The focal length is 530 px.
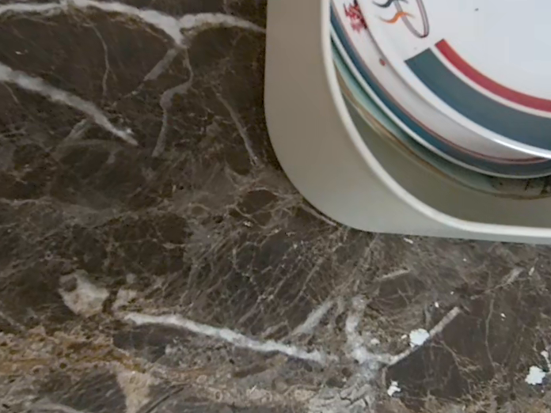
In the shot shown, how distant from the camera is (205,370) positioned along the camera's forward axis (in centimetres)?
20.0

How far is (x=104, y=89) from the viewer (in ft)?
0.65

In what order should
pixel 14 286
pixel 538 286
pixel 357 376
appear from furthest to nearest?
1. pixel 538 286
2. pixel 357 376
3. pixel 14 286

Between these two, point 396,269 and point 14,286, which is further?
point 396,269

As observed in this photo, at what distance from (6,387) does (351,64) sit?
0.16m

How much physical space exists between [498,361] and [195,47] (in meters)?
0.18

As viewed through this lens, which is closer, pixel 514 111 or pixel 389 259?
pixel 514 111

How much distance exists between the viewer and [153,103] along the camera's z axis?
0.667 ft

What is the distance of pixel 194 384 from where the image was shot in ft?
0.65

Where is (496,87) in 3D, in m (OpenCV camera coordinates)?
(0.084, -0.043, 0.207)

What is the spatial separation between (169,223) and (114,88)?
52 mm

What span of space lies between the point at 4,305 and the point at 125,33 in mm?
103

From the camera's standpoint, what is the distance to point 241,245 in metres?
0.21

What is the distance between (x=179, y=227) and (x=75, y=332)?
0.165 feet

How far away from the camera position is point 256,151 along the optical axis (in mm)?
216

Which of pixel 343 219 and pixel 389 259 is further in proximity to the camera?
pixel 389 259

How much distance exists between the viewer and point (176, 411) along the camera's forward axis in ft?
0.64

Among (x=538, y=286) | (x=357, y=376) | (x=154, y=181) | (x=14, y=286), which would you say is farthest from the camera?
(x=538, y=286)

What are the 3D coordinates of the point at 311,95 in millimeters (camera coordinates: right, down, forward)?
(10, -30, 154)

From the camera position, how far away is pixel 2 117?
184 mm

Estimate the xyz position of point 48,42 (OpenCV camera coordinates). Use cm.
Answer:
(-8.5, -5.7, 19.2)

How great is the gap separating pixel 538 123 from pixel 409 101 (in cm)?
4.8

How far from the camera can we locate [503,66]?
8.22 inches
